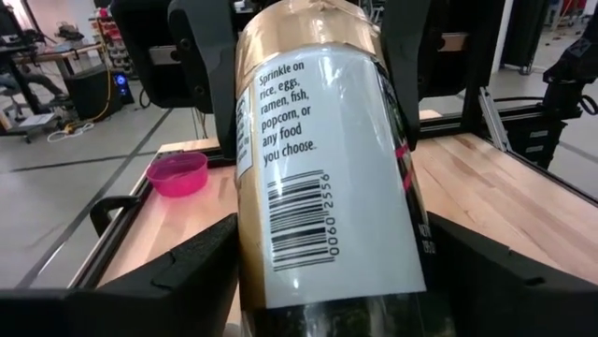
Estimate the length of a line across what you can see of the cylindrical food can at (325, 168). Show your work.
Real span ~ 5.1 cm
Opposite edges: (237, 171), (412, 166)
Span in pixels = sqrt((412 - 237)**2 + (171 - 166)**2) = 175 px
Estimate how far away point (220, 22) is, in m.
0.131
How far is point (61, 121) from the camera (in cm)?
351.3
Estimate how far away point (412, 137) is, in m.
0.103
